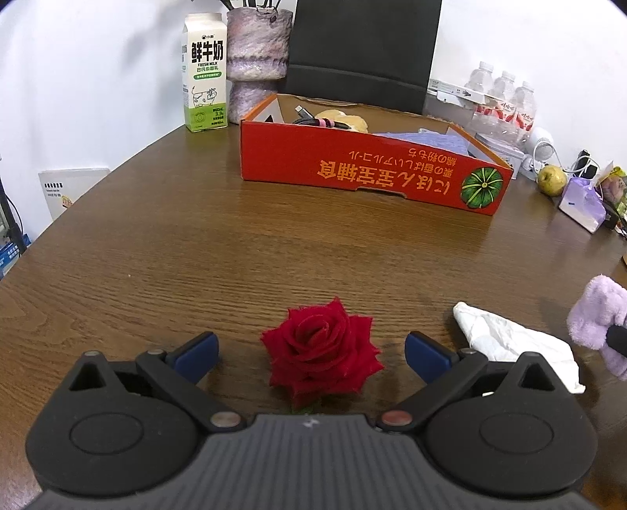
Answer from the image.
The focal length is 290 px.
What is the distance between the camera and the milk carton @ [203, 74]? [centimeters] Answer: 41.3 centimeters.
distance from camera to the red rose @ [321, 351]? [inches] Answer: 5.0 inches.
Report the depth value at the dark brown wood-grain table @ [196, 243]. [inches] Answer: 9.0 inches.
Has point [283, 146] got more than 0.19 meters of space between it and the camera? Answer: Yes.
